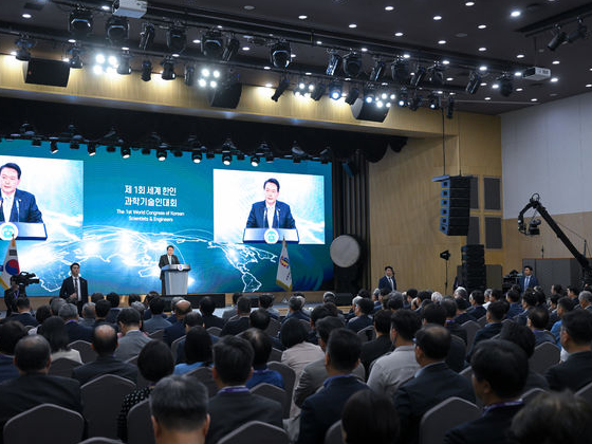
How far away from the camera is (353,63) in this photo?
36.5 feet

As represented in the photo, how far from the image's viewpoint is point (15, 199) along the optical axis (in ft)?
45.8

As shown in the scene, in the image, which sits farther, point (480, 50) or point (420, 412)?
point (480, 50)

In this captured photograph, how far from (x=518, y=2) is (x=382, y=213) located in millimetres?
8080

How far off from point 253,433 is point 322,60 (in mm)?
10980

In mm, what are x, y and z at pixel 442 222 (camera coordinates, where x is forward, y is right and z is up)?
(15033, 3333, -12)

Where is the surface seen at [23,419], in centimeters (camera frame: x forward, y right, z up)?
(281, -120, -87)

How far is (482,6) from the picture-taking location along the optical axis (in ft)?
33.9

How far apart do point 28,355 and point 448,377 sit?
7.04 ft

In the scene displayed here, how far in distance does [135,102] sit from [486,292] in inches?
292

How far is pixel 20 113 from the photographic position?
1263 cm

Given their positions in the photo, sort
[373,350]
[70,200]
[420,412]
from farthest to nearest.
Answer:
[70,200] > [373,350] > [420,412]

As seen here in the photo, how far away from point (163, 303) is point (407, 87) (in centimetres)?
709

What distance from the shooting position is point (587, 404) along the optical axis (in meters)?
1.64

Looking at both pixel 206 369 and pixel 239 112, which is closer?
pixel 206 369

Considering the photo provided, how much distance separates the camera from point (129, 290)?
15.3m

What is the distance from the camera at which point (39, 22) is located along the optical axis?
414 inches

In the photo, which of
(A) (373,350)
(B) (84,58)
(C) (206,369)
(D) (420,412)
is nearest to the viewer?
(D) (420,412)

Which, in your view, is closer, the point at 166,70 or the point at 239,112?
the point at 166,70

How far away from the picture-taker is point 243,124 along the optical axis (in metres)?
15.0

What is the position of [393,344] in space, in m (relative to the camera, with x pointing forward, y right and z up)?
(5.22, 0.78, -0.97)

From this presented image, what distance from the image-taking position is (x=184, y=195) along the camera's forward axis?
16323 mm

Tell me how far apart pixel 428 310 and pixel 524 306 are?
339 cm
